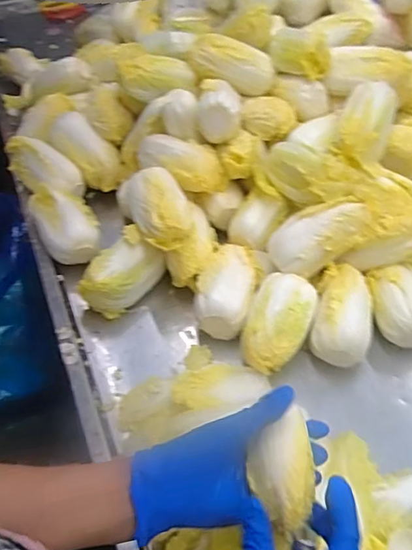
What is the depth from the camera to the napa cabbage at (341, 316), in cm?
64.3
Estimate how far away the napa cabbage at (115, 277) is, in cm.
69.8
